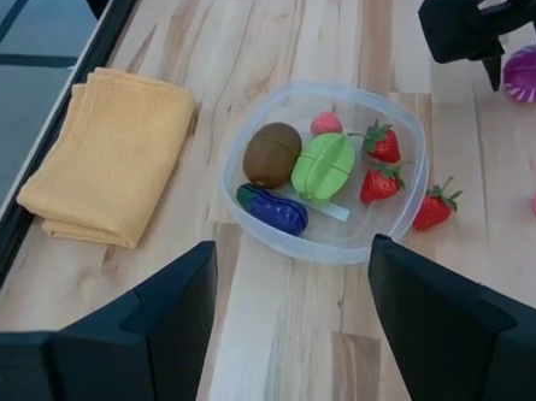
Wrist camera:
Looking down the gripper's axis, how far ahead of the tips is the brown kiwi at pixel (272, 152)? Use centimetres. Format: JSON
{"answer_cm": 24.5}
